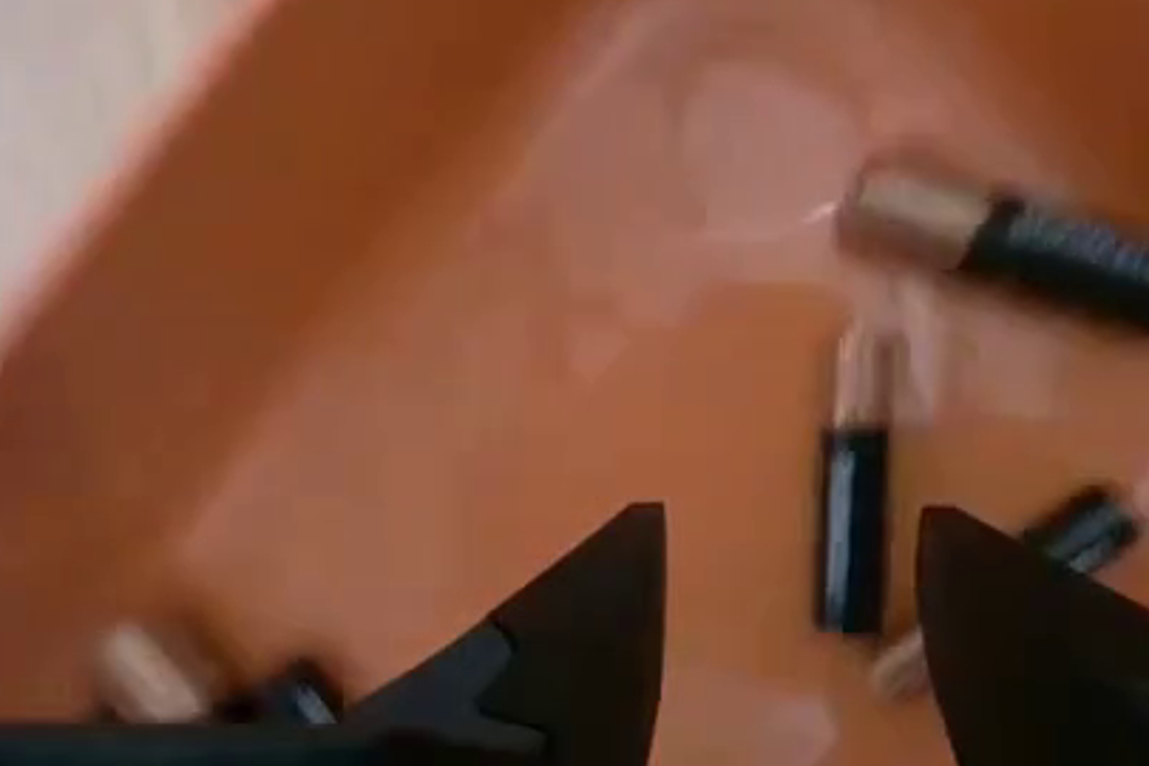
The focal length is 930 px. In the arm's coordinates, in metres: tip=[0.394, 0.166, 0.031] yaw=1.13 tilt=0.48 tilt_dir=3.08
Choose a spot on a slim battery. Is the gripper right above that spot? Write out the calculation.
Slim battery: pixel (855, 492)
Spot straight below the gripper: (819, 519)
Gap right in the image ≈ 0.006 m
Gap up in the image ≈ 0.004 m
Image right, in the arm's axes = (cos(yaw), sin(yaw)) = (cos(1.13), sin(1.13)) = (0.427, 0.904)
Image up, in the arm's axes = (-sin(yaw), cos(yaw)) = (-0.904, 0.427)
Move = gap right * image right + gap up * image up = 0.006 * (0.427, 0.904) + 0.004 * (-0.904, 0.427) = (-0.001, 0.007) m
New position = tip + move = (0.394, 0.166) + (-0.001, 0.007) = (0.393, 0.173) m
Length of the move = sqrt((-0.001)^2 + 0.007^2) = 0.007 m
Lined up (within 0.02 m)? 0.007 < 0.02, so yes
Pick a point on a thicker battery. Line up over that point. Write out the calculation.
Thicker battery: pixel (1022, 242)
Spot straight below the gripper: (819, 519)
Gap right in the image ≈ 0.030 m
Gap up in the image ≈ 0.040 m
Image right, in the arm's axes = (cos(yaw), sin(yaw)) = (cos(1.13), sin(1.13)) = (0.427, 0.904)
Image up, in the arm's axes = (-sin(yaw), cos(yaw)) = (-0.904, 0.427)
Move = gap right * image right + gap up * image up = 0.030 * (0.427, 0.904) + 0.040 * (-0.904, 0.427) = (-0.023, 0.044) m
New position = tip + move = (0.394, 0.166) + (-0.023, 0.044) = (0.371, 0.210) m
Length of the move = sqrt((-0.023)^2 + 0.044^2) = 0.050 m
Lined up to begin with (within 0.02 m)? 0.050 >= 0.02, so no
